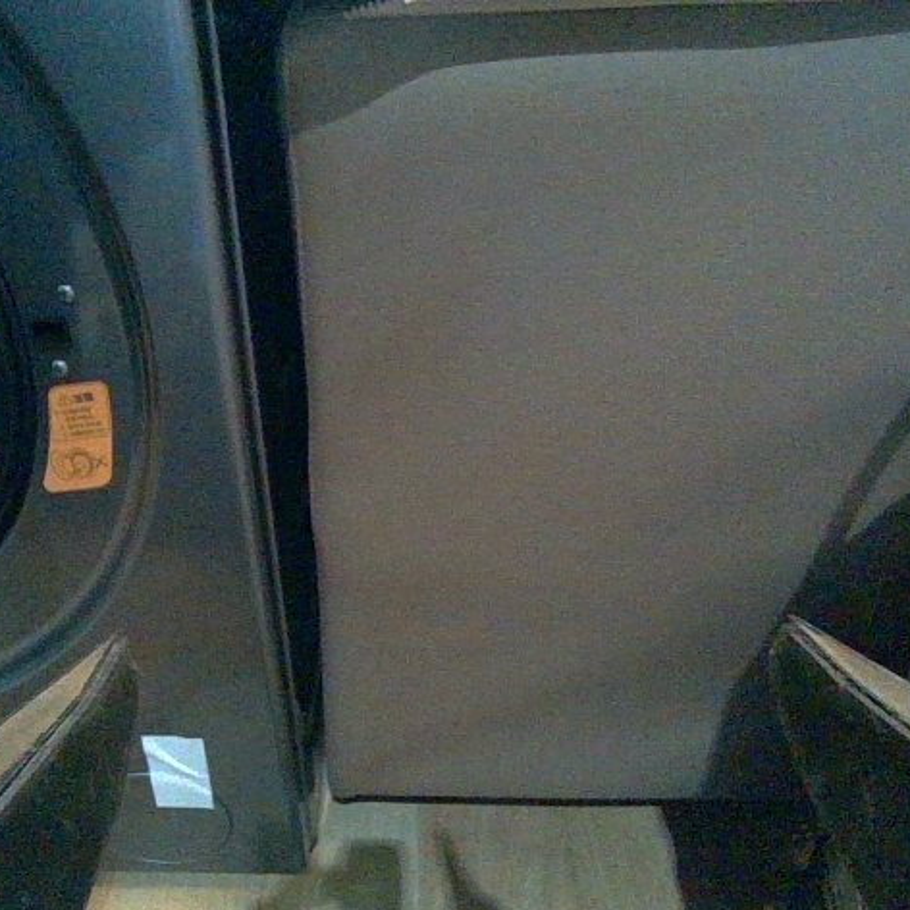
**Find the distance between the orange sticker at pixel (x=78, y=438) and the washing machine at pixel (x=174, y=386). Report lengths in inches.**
The Euclidean distance from the orange sticker at pixel (x=78, y=438) to the washing machine at pixel (x=174, y=386) measures 2.6in.

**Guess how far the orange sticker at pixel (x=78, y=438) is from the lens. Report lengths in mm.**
The distance between the lens and the orange sticker at pixel (x=78, y=438) is 405mm.

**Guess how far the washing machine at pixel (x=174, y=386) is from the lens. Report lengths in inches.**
The washing machine at pixel (x=174, y=386) has a depth from the camera of 15.2in.

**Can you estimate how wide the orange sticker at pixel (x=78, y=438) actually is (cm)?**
The breadth of the orange sticker at pixel (x=78, y=438) is about 3.5cm.

